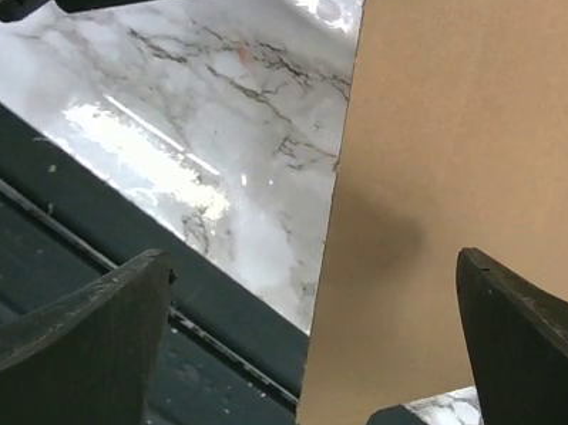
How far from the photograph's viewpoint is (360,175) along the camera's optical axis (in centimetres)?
15.6

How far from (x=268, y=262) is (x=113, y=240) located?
79 mm

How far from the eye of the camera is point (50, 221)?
11.42 inches

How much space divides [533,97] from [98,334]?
4.51 inches

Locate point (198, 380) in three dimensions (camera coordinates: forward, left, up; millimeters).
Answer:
(297, 44, -87)

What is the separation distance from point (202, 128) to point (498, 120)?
165 millimetres

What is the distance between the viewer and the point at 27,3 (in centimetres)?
10.8

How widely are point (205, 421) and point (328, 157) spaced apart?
0.15m

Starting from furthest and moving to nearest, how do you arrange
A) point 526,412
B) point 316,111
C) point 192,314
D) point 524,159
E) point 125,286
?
point 192,314 > point 316,111 > point 524,159 > point 125,286 > point 526,412

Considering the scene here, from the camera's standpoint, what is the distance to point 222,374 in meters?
0.30

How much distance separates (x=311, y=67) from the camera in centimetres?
26.6

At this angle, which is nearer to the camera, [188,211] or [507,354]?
[507,354]

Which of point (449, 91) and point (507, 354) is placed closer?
point (507, 354)

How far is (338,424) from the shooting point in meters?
0.22

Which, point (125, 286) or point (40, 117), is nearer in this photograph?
point (125, 286)

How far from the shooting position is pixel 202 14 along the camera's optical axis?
0.27m

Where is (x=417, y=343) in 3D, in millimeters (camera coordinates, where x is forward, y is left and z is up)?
(186, -45, -44)

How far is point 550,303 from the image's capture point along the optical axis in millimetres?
99

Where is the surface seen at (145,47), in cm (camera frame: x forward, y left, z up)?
(27.1, 6.6, 7.9)

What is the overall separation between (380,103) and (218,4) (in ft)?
0.51

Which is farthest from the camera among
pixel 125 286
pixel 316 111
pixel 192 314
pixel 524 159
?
pixel 192 314

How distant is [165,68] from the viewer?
0.27 metres

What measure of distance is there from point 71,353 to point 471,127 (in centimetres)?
10.6
